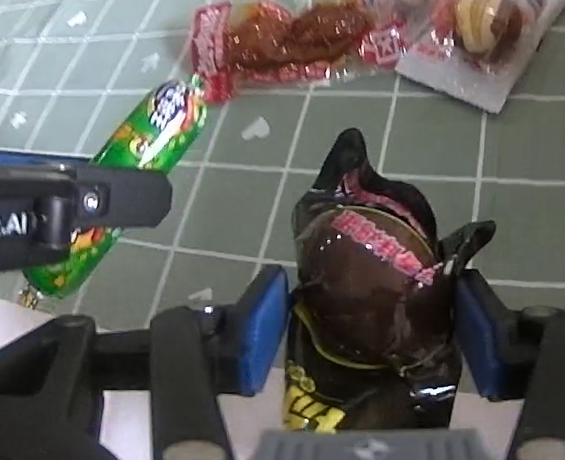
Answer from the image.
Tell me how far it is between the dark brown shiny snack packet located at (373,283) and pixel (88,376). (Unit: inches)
2.6 in
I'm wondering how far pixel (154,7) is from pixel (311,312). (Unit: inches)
13.2 in
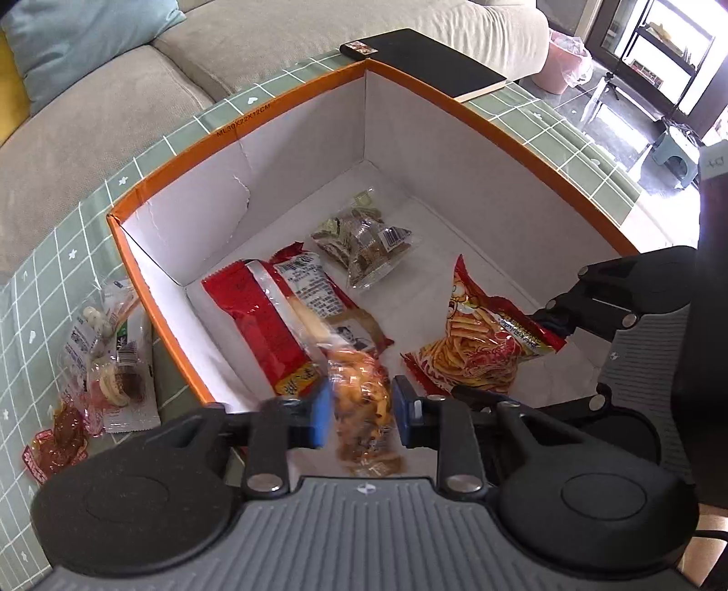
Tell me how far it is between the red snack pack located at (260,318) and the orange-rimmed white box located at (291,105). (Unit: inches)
5.9 in
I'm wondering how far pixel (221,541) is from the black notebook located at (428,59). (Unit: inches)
20.4 in
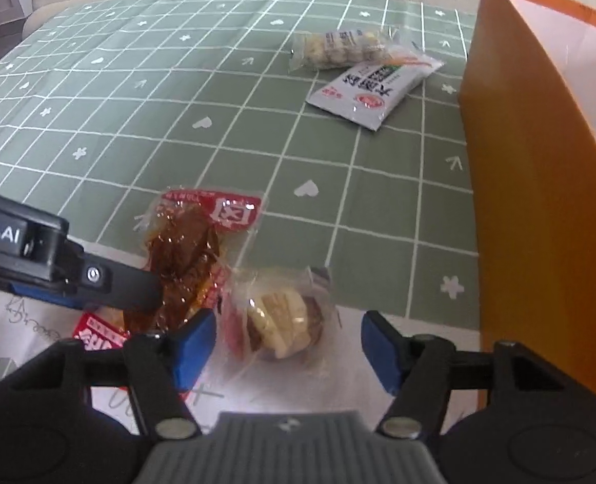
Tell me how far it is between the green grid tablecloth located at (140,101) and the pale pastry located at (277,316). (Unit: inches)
10.2 in
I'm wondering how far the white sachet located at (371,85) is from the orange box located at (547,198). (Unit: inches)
7.6 in
